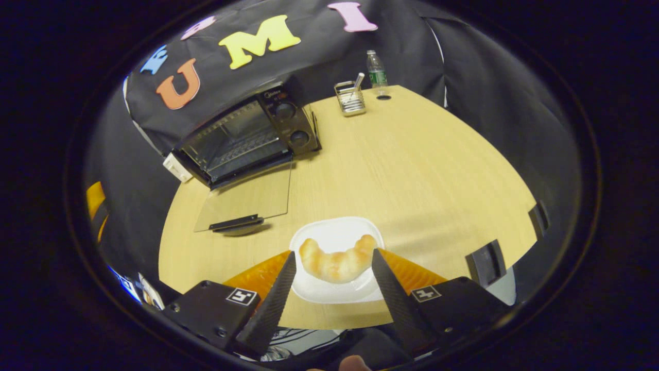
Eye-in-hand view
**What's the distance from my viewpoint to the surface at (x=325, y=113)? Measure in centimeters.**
50.7cm

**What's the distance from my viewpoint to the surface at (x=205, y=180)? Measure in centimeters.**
35.3cm

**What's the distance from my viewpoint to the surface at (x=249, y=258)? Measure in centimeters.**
24.2cm

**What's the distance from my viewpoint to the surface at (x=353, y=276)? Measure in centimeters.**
17.7cm

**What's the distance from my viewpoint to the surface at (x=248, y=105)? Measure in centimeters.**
24.7cm

